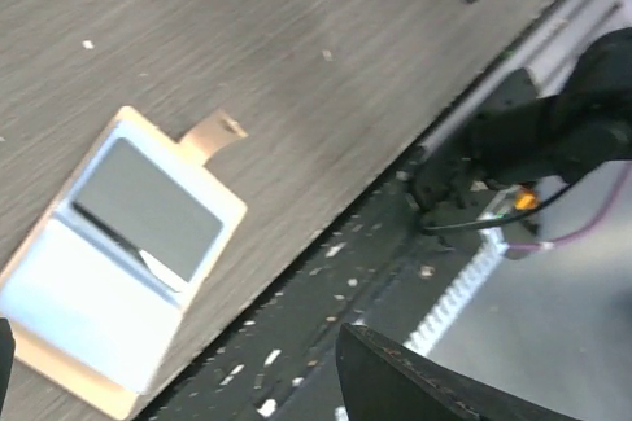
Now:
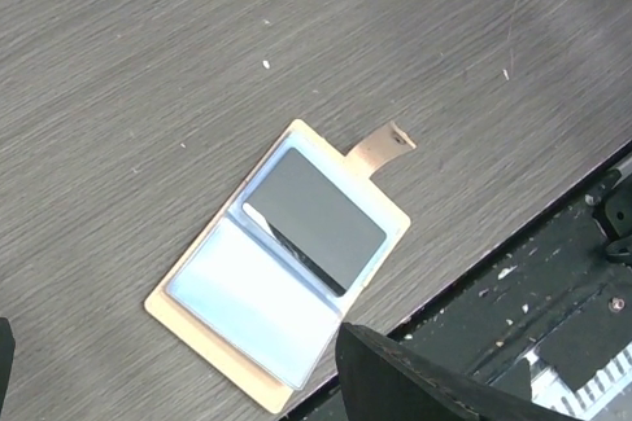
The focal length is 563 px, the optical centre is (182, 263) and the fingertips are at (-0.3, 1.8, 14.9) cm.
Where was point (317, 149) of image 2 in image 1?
[148, 138]
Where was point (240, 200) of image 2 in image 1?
[69, 198]
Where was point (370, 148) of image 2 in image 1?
[202, 135]
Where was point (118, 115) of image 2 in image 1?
out of view
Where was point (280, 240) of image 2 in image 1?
[114, 237]
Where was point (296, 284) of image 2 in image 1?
[133, 282]
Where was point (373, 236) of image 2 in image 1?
[210, 225]
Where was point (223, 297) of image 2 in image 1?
[56, 305]
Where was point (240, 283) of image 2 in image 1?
[74, 288]
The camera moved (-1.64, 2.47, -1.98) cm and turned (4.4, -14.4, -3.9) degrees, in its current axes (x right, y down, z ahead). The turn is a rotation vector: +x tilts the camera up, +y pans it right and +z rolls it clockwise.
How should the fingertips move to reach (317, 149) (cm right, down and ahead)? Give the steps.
Match in image 1: (148, 138)
Lens distortion: small
Corrected for the turn = (148, 138) rotated by (-4.4, 14.4, 3.9) degrees = (298, 184)
Parallax in y = 184 - 149 = 35 px
Pixels from centre = 184 - 263 = -79 px
Depth = (focal length × move down - pixels from centre × move ahead) / parallax = (563 × 2.47 - (-79) × (-1.98)) / 35 = (1390.61 - 156.42) / 35 = 1234.19 / 35 = 35.3 cm
Right of the camera = (x - centre x) × depth / focal length = (317 - 182) × 35.3 / 563 = 8.5 cm
Down from the camera = (y - centre y) × depth / focal length = (149 - 263) × 35.3 / 563 = -7.1 cm
From the fingertips = (right, down, depth) - fingertips = (8.5, -7.1, 35.3) - (-0.3, 1.8, 14.9) = (8.8, -8.9, 20.4) cm
Between the fingers? no
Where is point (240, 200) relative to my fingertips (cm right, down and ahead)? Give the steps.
Match in image 1: (69, 198)
Lens distortion: small
Corrected for the turn = (69, 198) rotated by (-4.4, 14.4, 3.9) degrees = (215, 240)
Parallax in y = 240 - 200 = 40 px
Pixels from centre = 240 - 263 = -23 px
Depth = (focal length × move down - pixels from centre × move ahead) / parallax = (563 × 2.47 - (-23) × (-1.98)) / 40 = (1390.61 - 45.54) / 40 = 1345.07 / 40 = 33.6 cm
Right of the camera = (x - centre x) × depth / focal length = (240 - 182) × 33.6 / 563 = 3.5 cm
Down from the camera = (y - centre y) × depth / focal length = (200 - 263) × 33.6 / 563 = -3.8 cm
From the fingertips = (right, down, depth) - fingertips = (3.5, -3.8, 33.6) - (-0.3, 1.8, 14.9) = (3.8, -5.6, 18.7) cm
Between the fingers? no
